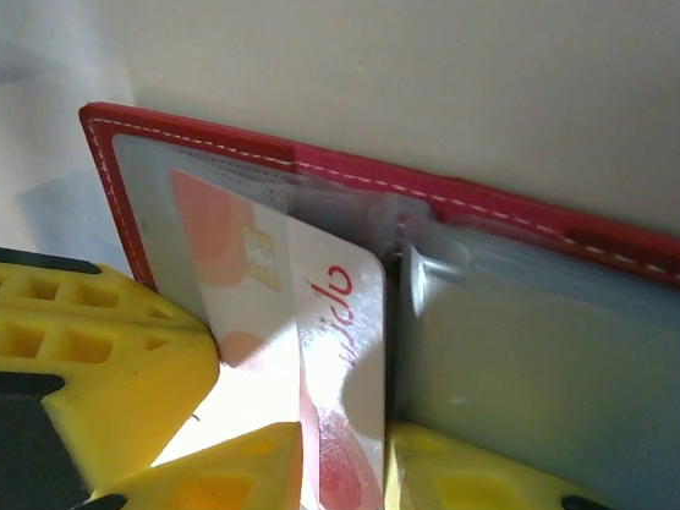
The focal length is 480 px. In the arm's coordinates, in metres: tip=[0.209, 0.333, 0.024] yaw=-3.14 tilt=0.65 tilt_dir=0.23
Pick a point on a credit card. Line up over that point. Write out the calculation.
Credit card: at (327, 334)
Where the gripper would land: (343, 444)
Error right in the picture ≈ -0.004 m
Error up in the picture ≈ 0.027 m
Picture right, in the arm's axes = (cos(yaw), sin(yaw)) = (cos(-3.14), sin(-3.14)) = (-1.000, -0.002)
Picture up, in the arm's axes = (-sin(yaw), cos(yaw)) = (0.002, -1.000)
Move = error right * picture right + error up * picture up = -0.004 * (-1.000, -0.002) + 0.027 * (0.002, -1.000) = (0.004, -0.027) m
Goal = tip + move = (0.209, 0.333) + (0.004, -0.027) = (0.213, 0.306) m
Distance to move = sqrt(0.004^2 + (-0.027)^2) = 0.027 m
Lined up before the move (within 0.02 m)? 0.027 >= 0.02, so no
